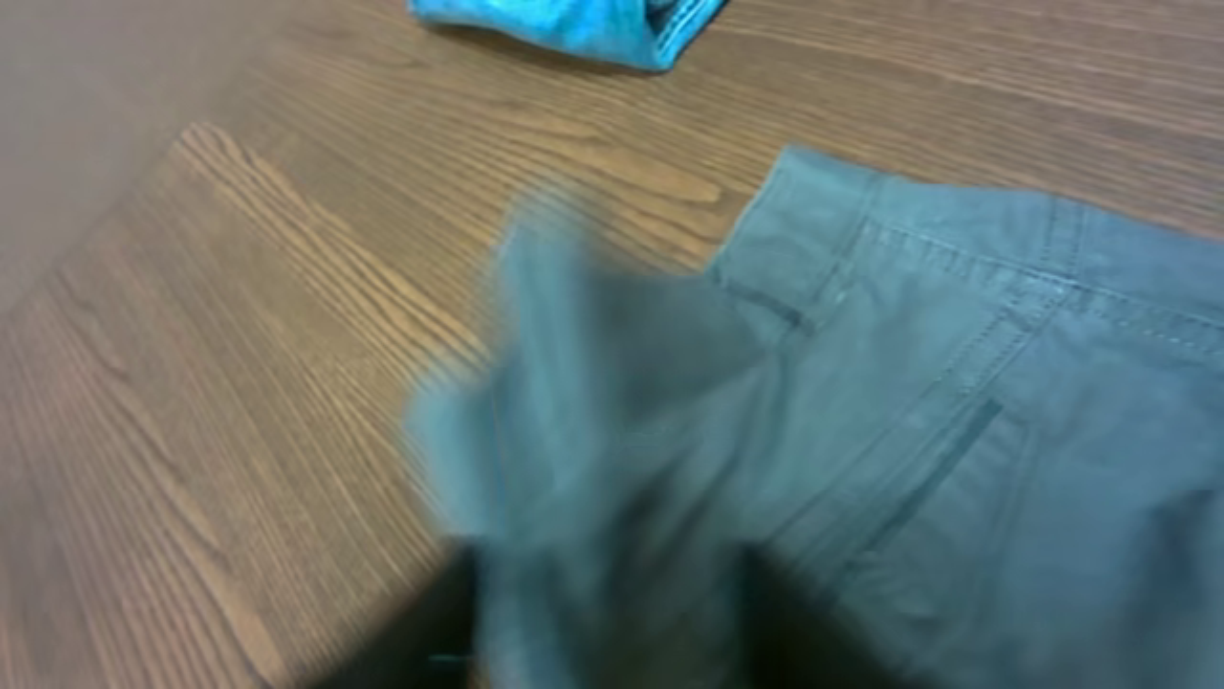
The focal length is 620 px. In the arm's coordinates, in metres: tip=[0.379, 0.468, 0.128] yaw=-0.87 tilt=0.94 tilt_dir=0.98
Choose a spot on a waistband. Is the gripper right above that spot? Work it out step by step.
Waistband: pixel (1140, 274)
Spot straight below the gripper: (748, 612)
Gap right in the image ≈ 0.131 m
Gap up in the image ≈ 0.093 m
Image right, in the arm's axes = (cos(yaw), sin(yaw)) = (cos(-0.87), sin(-0.87)) = (0.645, -0.764)
Image up, in the arm's axes = (-sin(yaw), cos(yaw)) = (0.764, 0.645)
Move = gap right × image right + gap up × image up = 0.131 × (0.645, -0.764) + 0.093 × (0.764, 0.645) = (0.156, -0.040) m
Target = tip + move = (0.379, 0.468) + (0.156, -0.040) = (0.535, 0.428) m
Distance to move = √(0.156² + (-0.040)²) = 0.161 m
Lined up (within 0.02 m)? 0.161 ≥ 0.02, so no
